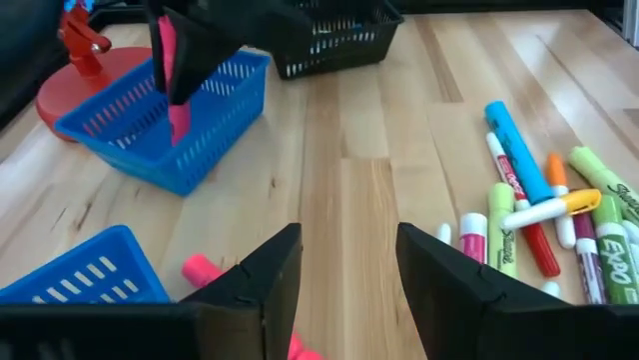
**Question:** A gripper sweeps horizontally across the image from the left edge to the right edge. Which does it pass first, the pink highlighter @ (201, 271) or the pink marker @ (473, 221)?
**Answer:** the pink highlighter

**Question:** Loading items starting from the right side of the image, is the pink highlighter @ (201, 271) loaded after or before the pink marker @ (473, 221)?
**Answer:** after

